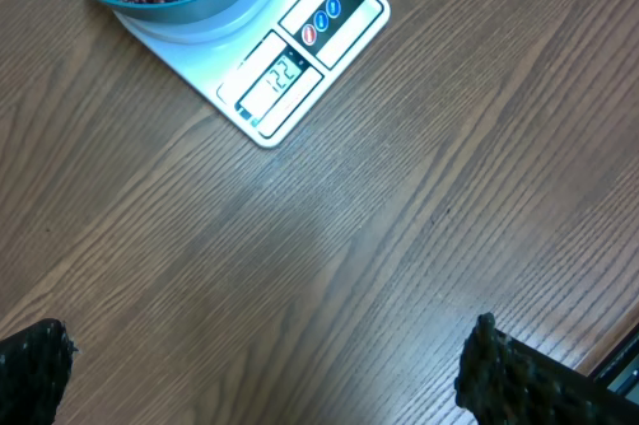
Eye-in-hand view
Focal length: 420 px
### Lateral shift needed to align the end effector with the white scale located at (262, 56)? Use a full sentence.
The arm's lateral step to align the jaws with the white scale is 0.7cm to the left.

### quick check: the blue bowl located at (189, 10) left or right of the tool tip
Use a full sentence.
With respect to the fingers, the blue bowl is located on the left.

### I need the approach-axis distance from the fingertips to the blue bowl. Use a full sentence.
The axial distance from the jaws to the blue bowl is 21.8cm.

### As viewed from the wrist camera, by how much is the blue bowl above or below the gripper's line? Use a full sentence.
The up/down offset of the blue bowl from the tool axis, in the gripper frame, is 6.3cm up.

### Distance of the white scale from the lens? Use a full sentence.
The distance between the lens and the white scale is 32.0cm.

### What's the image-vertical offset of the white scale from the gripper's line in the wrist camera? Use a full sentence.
In the gripper frame, the white scale's up/down displacement from the approach line is 2.9cm up.

